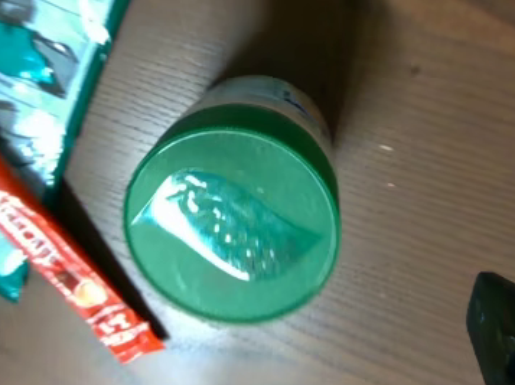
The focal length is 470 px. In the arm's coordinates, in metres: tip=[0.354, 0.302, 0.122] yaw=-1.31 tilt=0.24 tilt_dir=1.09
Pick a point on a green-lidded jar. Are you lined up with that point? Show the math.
Green-lidded jar: pixel (231, 202)
Spot straight below the gripper: (249, 229)
Offset right in the picture ≈ -0.005 m
Offset up in the picture ≈ 0.008 m
Picture right, in the arm's axes = (cos(yaw), sin(yaw)) = (cos(-1.31), sin(-1.31)) = (0.258, -0.966)
Picture up, in the arm's axes = (-sin(yaw), cos(yaw)) = (0.966, 0.258)
Move = offset right * picture right + offset up * picture up = -0.005 * (0.258, -0.966) + 0.008 * (0.966, 0.258) = (0.006, 0.007) m
Target = tip + move = (0.354, 0.302) + (0.006, 0.007) = (0.360, 0.309) m
Distance to move = sqrt(0.006^2 + 0.007^2) = 0.009 m
Lined up (within 0.02 m)? 0.009 < 0.02, so yes
